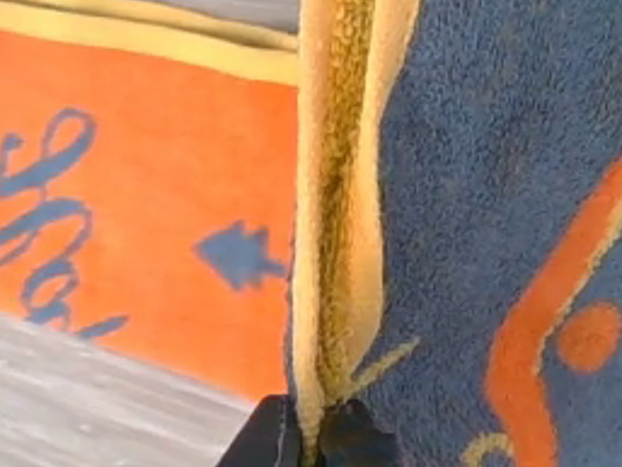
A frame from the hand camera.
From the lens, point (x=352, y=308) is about 0.13 m away.
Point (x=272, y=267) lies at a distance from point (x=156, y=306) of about 0.05 m.
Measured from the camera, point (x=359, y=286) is 0.13 m away.
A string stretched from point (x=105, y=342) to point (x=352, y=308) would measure 0.25 m.
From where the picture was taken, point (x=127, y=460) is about 0.38 m away.
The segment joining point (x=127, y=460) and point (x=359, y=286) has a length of 0.28 m.
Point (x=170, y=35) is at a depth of 0.33 m.
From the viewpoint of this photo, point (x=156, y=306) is 0.35 m away.
